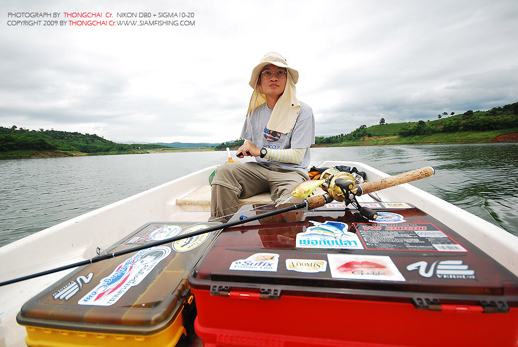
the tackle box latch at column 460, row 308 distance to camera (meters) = 0.393
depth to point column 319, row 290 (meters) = 0.429
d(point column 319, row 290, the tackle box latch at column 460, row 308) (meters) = 0.201
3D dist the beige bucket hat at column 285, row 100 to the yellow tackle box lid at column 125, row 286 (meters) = 0.955
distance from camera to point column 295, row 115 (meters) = 1.195
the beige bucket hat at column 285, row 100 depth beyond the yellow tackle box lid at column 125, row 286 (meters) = 0.676
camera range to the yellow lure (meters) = 0.609
